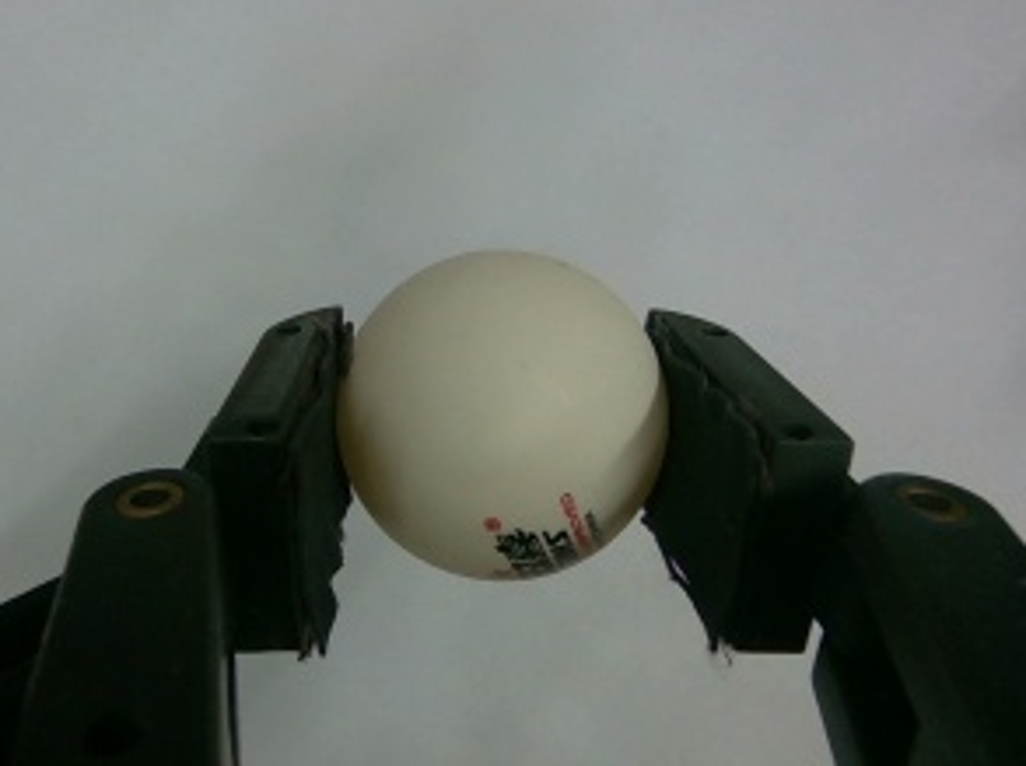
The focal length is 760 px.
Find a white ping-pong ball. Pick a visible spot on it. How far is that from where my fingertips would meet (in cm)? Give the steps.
Where the fingertips would meet: at (488, 397), depth ≈ 11.4 cm
White ping-pong ball: at (502, 389), depth ≈ 8.1 cm
Ahead = object depth − fingertip depth = 8.1 − 11.4 = -3.3 cm
Right of the fingertips ≈ -0.1 cm
Down from the fingertips ≈ -0.3 cm
Distance = √(ahead² + right² + down²) = √((-3.3)² + (-0.1)² + (-0.3)²) = 3.3 cm
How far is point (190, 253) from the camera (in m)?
0.23
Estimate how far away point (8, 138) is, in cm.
23.4
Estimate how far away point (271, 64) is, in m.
0.25
